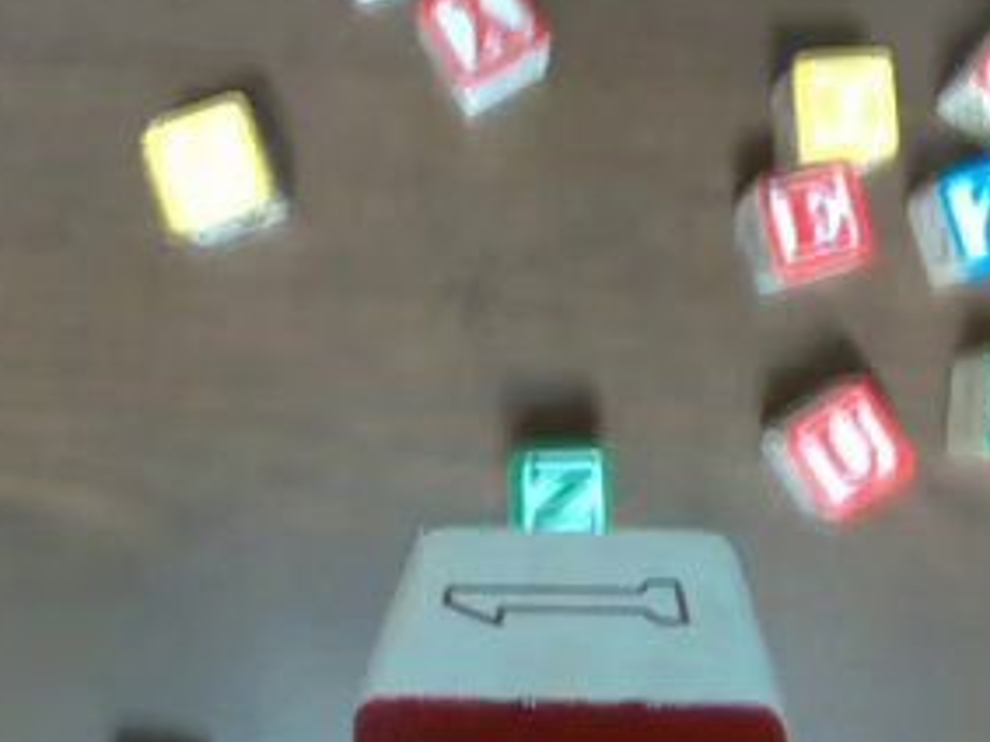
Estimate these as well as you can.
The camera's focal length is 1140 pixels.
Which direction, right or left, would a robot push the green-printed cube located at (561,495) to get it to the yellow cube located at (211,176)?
Left.

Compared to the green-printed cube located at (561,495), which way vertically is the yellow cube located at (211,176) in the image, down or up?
Up.

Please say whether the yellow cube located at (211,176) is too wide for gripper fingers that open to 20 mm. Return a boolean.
True

